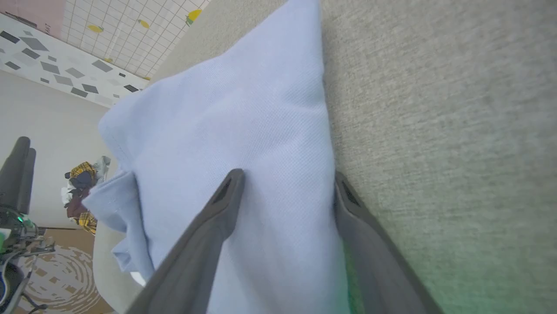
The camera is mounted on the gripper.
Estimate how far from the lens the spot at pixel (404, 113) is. 8.8 cm
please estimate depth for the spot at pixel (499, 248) 6.4 cm
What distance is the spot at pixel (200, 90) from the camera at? 15.8 cm
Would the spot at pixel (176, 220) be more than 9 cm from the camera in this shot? yes
